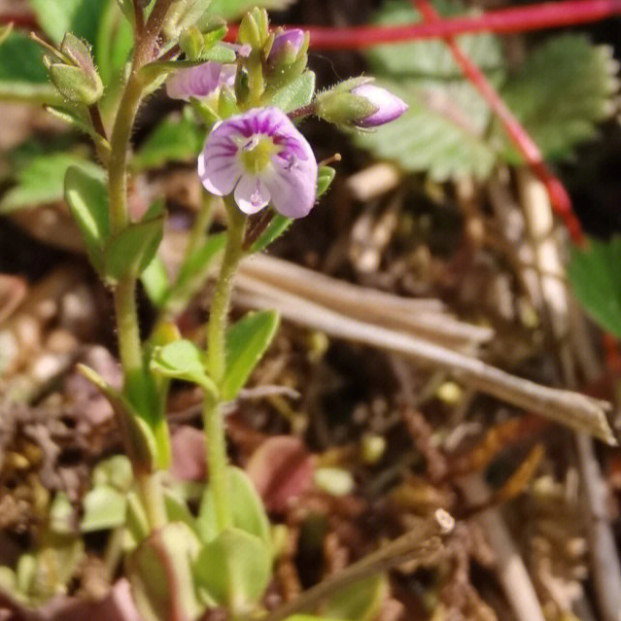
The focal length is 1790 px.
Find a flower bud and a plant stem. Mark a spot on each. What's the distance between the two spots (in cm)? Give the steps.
Flower bud: pixel (74, 72), depth ≈ 10.4 cm
Plant stem: pixel (221, 364), depth ≈ 11.5 cm
Difference across the image ≈ 2.0 cm
Depth difference = 11.5 − 10.4 = 1.1 cm
Distance = √(difference across the image² + depth difference²) = √(2.0² + 1.1²) = 2.3 cm
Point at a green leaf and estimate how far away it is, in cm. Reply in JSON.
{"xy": [434, 100], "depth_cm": 16.2}
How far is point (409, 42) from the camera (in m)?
0.163
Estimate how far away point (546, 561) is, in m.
0.143
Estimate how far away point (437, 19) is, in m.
0.162
